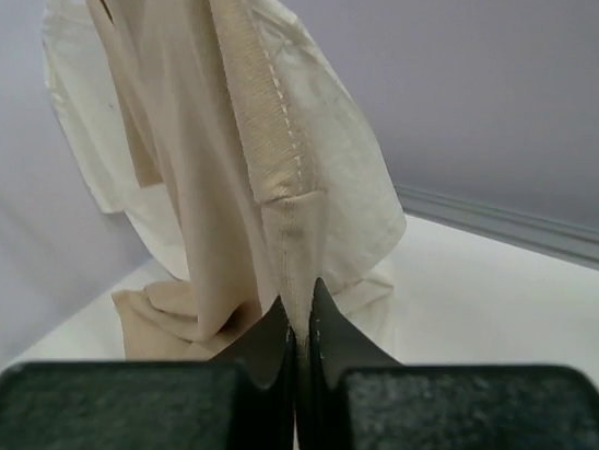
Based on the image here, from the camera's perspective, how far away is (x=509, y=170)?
22.40 inches

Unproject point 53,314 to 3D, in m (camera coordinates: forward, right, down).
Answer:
(0.699, -0.404, 0.147)

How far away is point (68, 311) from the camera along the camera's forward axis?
71.4 centimetres

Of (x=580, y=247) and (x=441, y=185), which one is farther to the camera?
(x=441, y=185)

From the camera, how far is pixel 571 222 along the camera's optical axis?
54.4 cm

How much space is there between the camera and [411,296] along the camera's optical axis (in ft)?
1.644

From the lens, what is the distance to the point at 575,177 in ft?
1.670

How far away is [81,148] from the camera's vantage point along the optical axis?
0.667 m

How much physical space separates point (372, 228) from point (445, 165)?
0.953ft

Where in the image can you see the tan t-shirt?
[267, 136]

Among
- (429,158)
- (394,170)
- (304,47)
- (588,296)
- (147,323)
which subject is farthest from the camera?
(394,170)

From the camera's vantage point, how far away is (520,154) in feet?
1.787

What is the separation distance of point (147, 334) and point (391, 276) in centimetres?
34.5

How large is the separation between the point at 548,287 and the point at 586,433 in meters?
0.486

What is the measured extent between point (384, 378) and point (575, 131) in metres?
0.556

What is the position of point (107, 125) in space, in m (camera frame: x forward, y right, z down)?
(0.584, -0.259, -0.134)

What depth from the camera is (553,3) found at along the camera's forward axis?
428 millimetres

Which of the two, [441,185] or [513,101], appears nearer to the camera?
[513,101]
